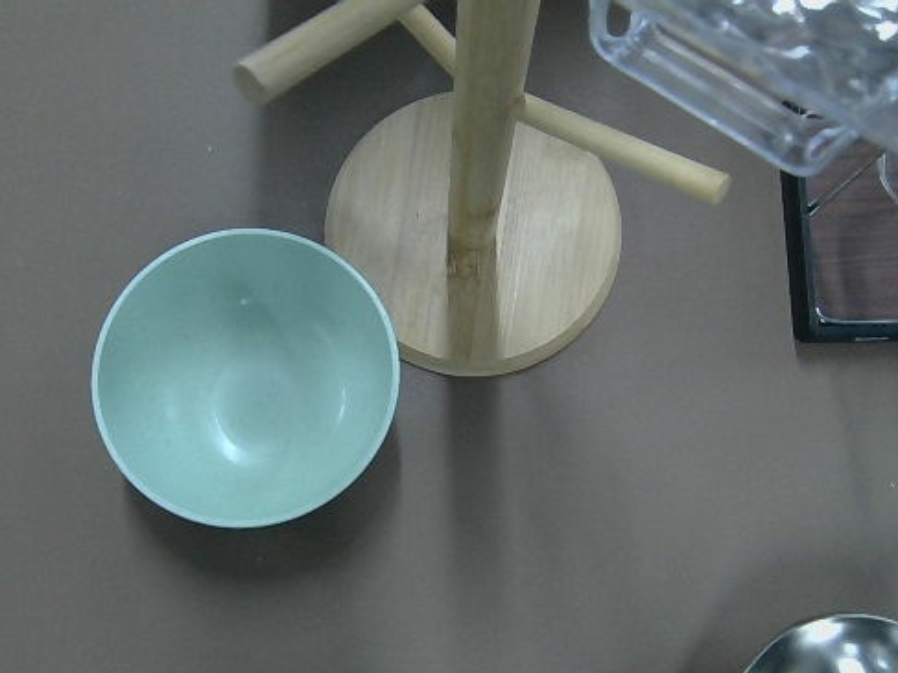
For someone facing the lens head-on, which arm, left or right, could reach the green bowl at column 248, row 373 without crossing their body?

right

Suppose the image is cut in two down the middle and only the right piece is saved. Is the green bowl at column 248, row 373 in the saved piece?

no

